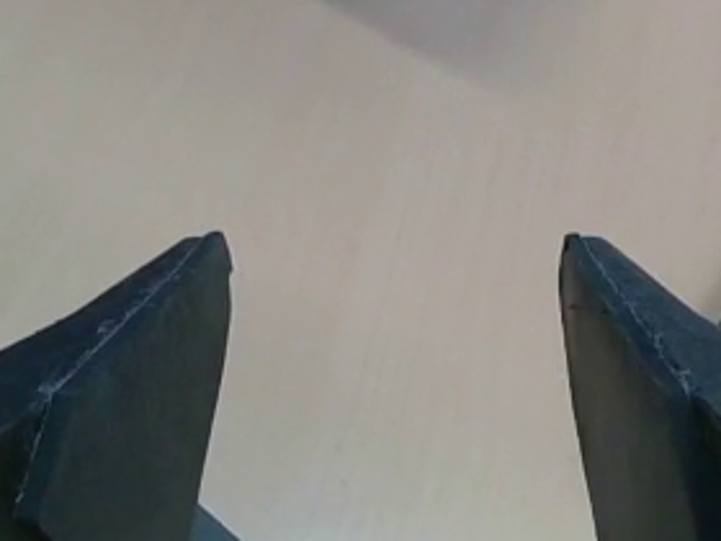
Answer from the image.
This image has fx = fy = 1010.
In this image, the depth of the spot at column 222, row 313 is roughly 6.1 inches.
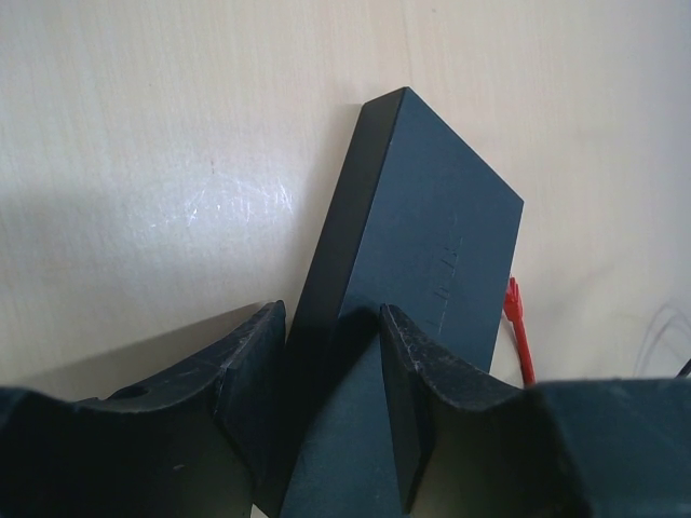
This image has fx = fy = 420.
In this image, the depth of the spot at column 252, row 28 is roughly 5.7 inches.
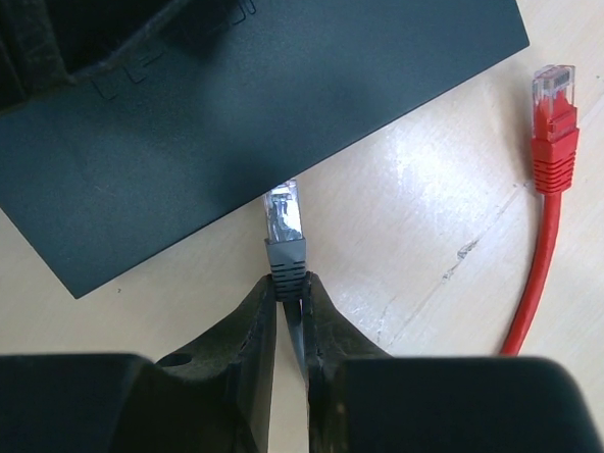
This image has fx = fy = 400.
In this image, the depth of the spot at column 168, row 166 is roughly 4.5 inches.
